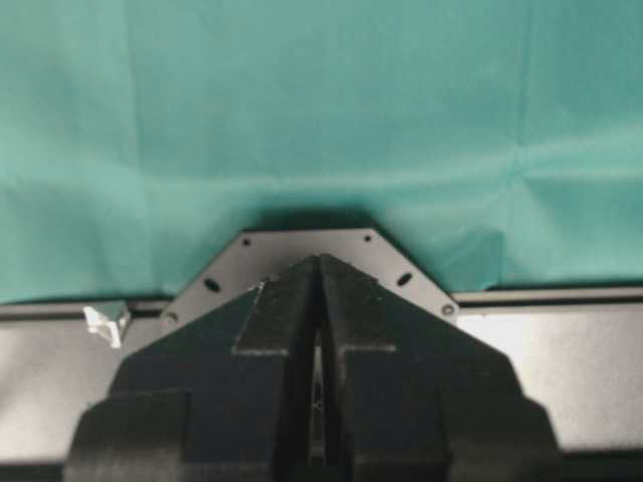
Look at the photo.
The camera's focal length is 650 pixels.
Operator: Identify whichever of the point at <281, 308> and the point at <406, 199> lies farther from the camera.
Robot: point at <406, 199>
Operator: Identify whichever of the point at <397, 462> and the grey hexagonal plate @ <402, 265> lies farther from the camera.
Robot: grey hexagonal plate @ <402, 265>
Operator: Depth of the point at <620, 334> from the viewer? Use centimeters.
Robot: 46.3
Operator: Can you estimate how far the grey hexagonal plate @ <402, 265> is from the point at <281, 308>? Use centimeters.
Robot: 31.6
